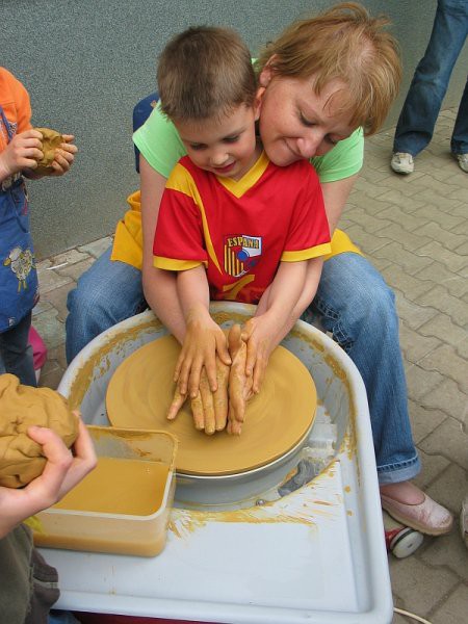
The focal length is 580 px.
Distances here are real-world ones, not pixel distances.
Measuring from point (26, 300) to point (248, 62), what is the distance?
2.81 ft

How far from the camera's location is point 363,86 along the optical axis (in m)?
1.23

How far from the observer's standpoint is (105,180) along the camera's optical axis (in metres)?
2.92

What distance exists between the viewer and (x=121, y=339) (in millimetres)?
1407

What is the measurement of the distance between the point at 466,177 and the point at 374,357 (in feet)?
8.90

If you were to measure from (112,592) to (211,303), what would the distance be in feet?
2.35

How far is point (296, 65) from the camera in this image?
1.26 meters

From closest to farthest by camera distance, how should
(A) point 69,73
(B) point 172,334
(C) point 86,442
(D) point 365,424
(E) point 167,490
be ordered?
(C) point 86,442
(E) point 167,490
(D) point 365,424
(B) point 172,334
(A) point 69,73

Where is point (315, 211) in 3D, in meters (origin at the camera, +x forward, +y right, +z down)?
(1.40, 0.20, -0.24)

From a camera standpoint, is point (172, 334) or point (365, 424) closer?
point (365, 424)

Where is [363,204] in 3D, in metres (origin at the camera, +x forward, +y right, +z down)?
(3.43, 0.76, -0.64)

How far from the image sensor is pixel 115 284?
152cm

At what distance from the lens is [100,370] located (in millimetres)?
1354

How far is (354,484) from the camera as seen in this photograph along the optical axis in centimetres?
112

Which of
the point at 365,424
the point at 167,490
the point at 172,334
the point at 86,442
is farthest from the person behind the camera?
the point at 172,334

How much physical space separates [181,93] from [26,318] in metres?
0.88

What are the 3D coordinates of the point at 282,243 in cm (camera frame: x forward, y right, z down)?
(142, 12, -17)

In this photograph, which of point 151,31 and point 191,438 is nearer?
point 191,438

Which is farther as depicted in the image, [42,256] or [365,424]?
[42,256]

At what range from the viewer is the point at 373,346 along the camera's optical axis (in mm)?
1457

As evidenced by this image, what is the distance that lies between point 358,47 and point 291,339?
2.22 feet

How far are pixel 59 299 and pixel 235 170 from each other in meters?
1.56

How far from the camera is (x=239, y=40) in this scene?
1.24 meters
